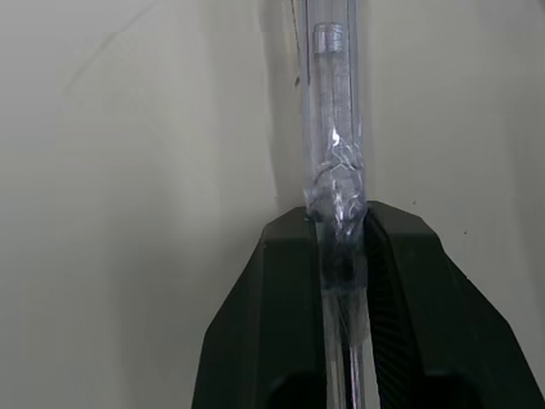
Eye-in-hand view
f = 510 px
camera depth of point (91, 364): 9.6 cm
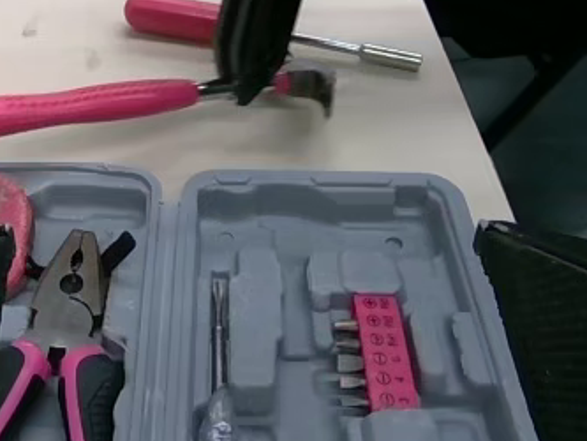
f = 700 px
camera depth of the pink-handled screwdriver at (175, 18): 37.4 cm
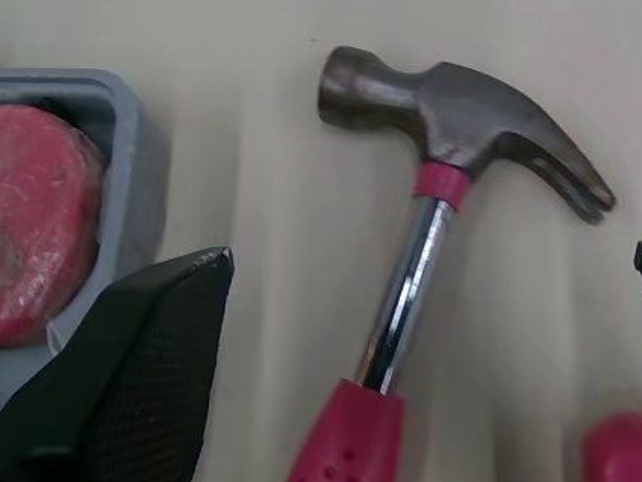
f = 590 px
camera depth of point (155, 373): 7.3 cm
